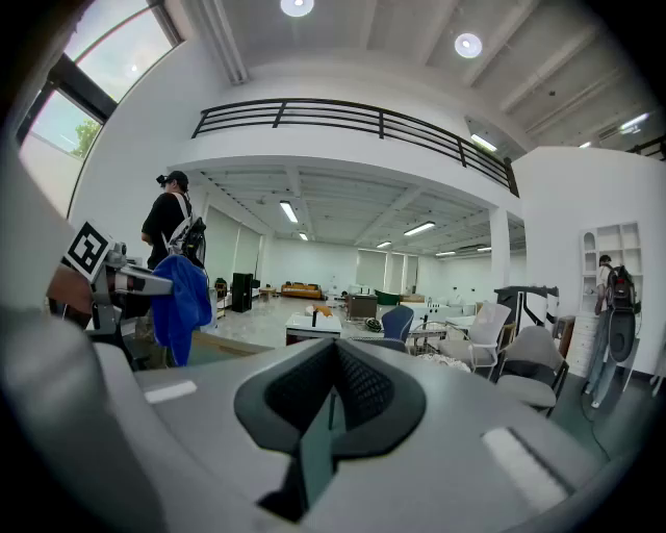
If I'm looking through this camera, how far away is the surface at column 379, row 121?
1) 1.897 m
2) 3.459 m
1
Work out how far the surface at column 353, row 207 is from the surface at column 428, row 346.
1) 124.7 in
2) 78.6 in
1
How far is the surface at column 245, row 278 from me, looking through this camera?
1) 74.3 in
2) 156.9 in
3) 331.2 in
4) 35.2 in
2
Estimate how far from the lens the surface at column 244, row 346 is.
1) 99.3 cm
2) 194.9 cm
2
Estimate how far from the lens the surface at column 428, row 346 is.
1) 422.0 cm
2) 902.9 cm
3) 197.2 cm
3
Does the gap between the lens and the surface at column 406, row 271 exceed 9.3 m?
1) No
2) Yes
1
